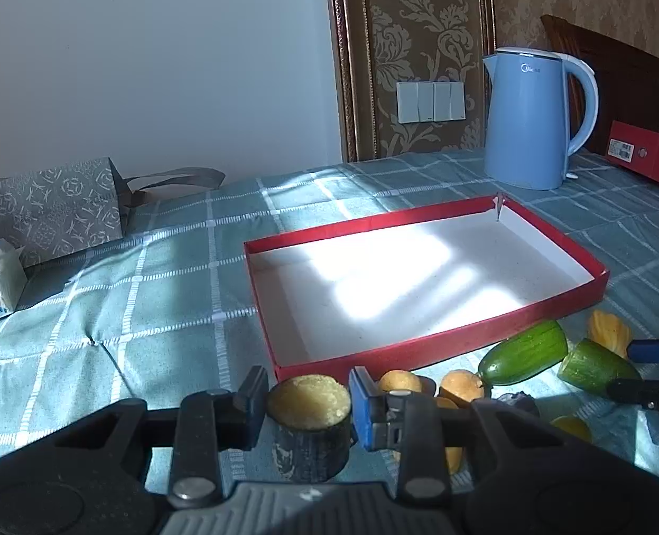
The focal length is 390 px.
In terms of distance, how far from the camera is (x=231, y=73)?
693 mm

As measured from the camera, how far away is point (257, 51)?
0.686 metres

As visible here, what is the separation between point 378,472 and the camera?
0.199 meters

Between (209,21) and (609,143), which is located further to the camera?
(609,143)

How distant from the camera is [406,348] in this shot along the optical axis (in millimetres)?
250

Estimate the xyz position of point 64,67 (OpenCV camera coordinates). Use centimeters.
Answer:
(-51.7, -40.4, 57.4)

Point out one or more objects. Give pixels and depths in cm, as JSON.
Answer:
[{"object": "tabletop", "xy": [153, 308], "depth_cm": 35.3}, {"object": "dark round eggplant chunk", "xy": [309, 427], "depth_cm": 12.1}]

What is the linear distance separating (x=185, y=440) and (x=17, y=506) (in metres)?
0.039

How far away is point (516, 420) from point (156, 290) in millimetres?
378

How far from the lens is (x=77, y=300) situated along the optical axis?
1.209ft

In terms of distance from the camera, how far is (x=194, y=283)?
0.390 metres

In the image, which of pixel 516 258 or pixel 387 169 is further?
pixel 387 169

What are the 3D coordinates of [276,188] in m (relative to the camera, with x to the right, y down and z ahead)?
(-0.085, -0.126, 0.617)

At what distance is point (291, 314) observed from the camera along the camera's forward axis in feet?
1.088

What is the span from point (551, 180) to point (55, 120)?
0.931 metres

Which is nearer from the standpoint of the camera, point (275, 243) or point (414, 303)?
point (414, 303)

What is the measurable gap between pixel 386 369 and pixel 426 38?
2.419ft

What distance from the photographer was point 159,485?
0.186m
